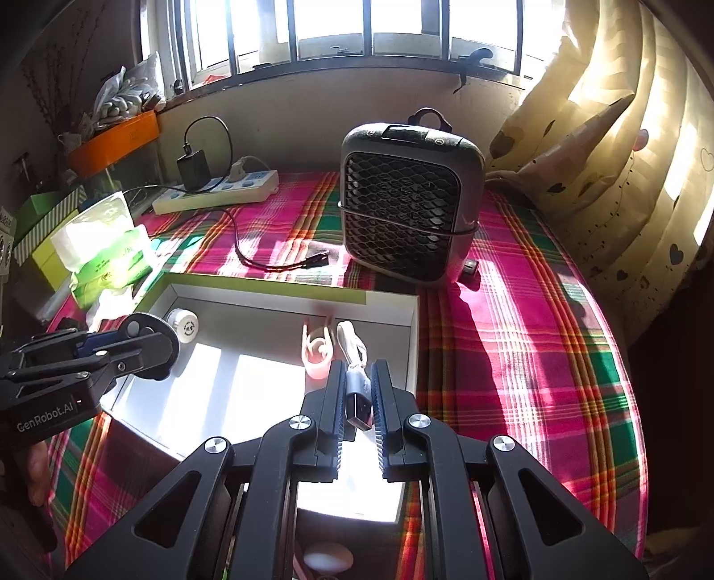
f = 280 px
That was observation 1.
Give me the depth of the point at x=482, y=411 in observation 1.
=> 16.3 centimeters.
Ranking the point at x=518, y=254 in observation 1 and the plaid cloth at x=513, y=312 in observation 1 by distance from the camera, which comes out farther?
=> The point at x=518, y=254 in observation 1.
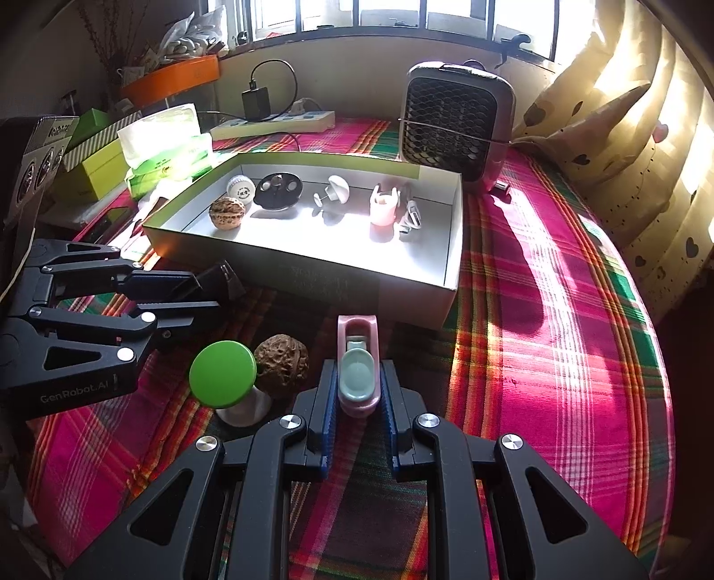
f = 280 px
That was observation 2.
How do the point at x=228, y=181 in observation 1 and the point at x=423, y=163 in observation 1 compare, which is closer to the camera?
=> The point at x=423, y=163 in observation 1.
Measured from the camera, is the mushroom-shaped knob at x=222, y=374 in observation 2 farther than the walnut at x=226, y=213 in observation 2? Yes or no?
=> No.
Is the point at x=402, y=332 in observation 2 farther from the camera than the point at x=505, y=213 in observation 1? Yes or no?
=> No.
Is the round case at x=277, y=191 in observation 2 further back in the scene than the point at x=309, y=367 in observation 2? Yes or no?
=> Yes.
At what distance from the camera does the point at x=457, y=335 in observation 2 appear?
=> 15.1 centimeters.
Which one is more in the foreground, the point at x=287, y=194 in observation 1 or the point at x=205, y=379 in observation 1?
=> The point at x=205, y=379 in observation 1.
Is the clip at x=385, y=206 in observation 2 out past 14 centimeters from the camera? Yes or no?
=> Yes.
